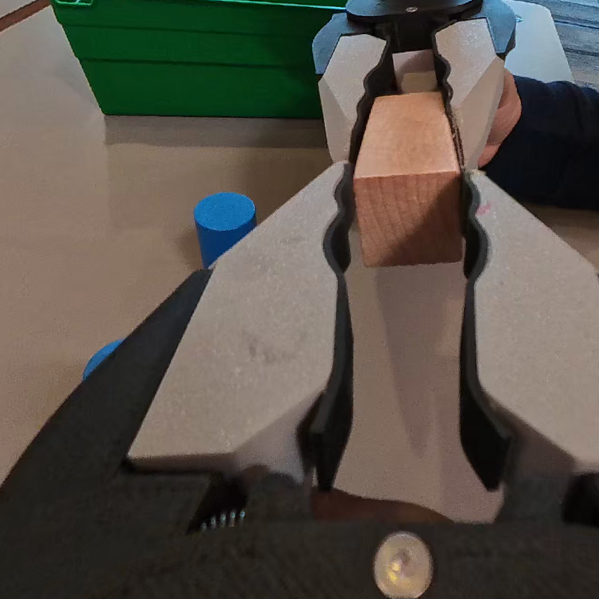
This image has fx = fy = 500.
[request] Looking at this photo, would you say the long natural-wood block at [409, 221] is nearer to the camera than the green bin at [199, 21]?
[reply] yes
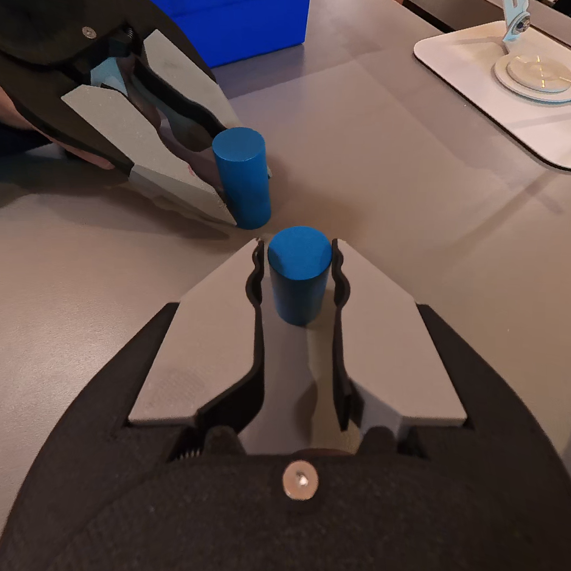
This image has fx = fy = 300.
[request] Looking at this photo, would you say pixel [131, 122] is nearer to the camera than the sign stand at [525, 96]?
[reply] yes
